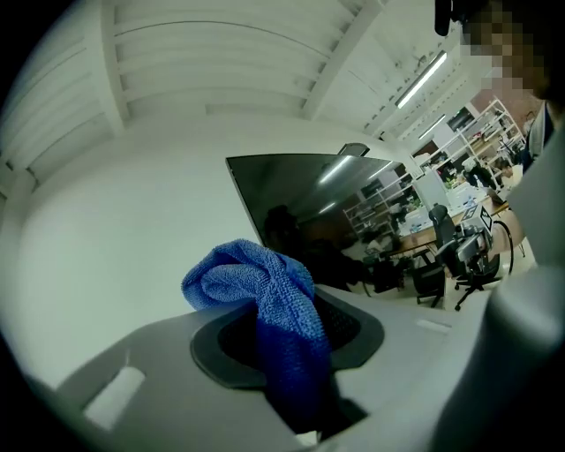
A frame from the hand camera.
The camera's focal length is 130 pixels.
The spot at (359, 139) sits 1.72 meters from the camera.
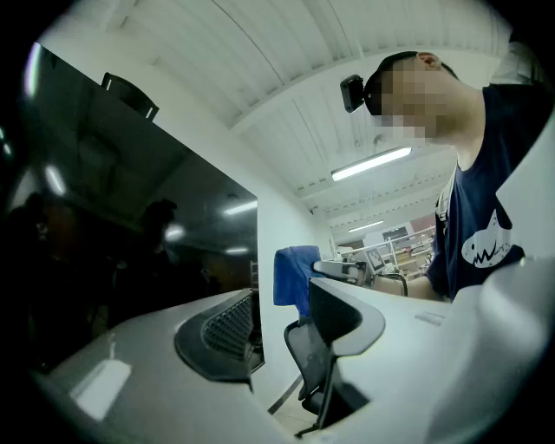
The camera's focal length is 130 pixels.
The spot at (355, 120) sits 1.25 meters from the camera.
